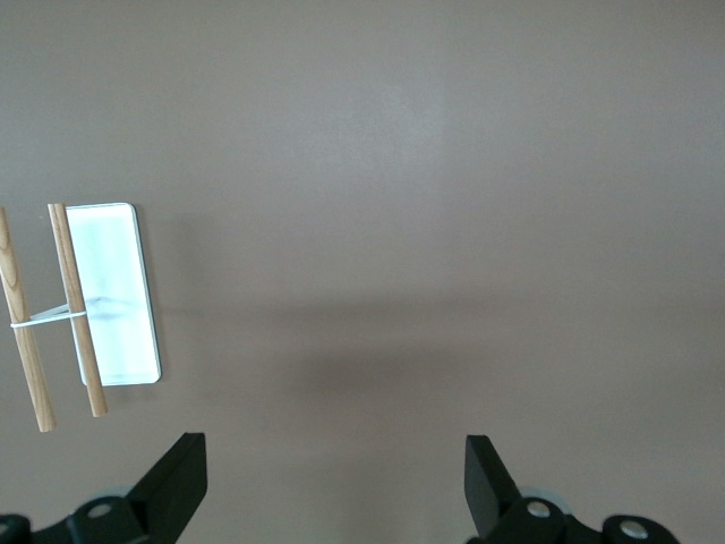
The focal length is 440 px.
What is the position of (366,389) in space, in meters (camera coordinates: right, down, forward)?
(0.001, 0.150, 0.588)

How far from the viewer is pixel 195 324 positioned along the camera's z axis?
1.905 feet

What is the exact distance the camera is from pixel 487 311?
565 mm

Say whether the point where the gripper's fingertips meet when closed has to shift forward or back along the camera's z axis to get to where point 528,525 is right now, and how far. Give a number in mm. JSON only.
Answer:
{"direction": "back", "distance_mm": 66}

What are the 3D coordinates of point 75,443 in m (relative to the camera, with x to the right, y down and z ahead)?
(-0.412, 0.236, 0.616)

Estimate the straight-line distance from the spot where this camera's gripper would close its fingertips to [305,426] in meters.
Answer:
0.465

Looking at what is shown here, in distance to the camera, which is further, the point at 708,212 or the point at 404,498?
the point at 404,498

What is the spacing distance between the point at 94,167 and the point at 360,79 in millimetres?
351

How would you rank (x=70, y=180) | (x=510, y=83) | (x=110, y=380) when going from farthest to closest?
(x=110, y=380)
(x=70, y=180)
(x=510, y=83)

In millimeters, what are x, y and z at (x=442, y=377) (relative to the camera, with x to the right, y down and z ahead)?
(101, 134, 582)

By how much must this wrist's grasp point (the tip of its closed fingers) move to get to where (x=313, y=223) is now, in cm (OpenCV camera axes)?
(-5.6, -12.9, 38.9)

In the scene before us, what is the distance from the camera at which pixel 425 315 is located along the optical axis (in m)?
0.569

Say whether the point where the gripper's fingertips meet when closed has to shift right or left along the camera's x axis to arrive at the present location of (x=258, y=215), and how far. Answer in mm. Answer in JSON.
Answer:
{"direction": "left", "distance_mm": 125}

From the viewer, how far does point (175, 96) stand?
1.745 ft

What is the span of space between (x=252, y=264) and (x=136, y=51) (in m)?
0.290

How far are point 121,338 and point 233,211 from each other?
0.231 m

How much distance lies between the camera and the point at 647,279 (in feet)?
1.809

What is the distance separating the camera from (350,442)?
60.3 cm

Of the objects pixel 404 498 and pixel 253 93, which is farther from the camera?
pixel 404 498

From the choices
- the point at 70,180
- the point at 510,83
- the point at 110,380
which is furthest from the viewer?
the point at 110,380

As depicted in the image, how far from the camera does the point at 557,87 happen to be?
0.516 metres

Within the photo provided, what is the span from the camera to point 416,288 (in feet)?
1.846

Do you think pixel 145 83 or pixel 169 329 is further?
pixel 169 329

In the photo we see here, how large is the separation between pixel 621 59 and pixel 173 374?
68.5 cm

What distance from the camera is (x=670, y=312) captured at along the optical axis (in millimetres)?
558

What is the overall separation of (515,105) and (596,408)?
406 mm

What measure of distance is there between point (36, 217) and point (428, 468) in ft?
2.029
